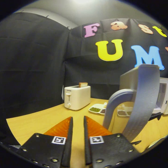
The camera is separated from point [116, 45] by 66.6 cm.
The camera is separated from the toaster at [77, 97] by 44.0 cm.
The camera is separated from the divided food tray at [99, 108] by 46.8 cm.
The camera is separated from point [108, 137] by 6.4 cm.
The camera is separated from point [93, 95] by 80.5 cm.
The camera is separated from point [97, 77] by 78.4 cm.
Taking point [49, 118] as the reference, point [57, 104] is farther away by 55.0 cm.
